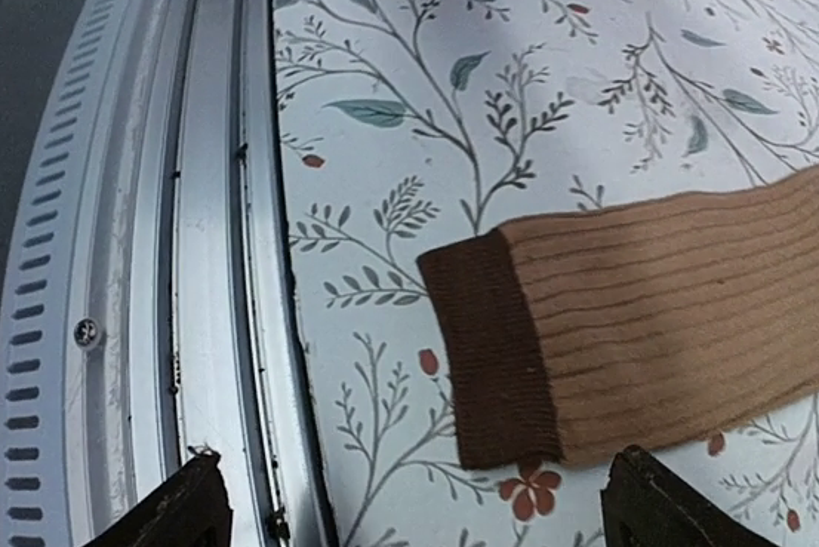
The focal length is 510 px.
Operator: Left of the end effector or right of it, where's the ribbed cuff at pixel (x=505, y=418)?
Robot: right
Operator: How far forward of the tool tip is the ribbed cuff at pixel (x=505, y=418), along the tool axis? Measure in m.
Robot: 0.034 meters
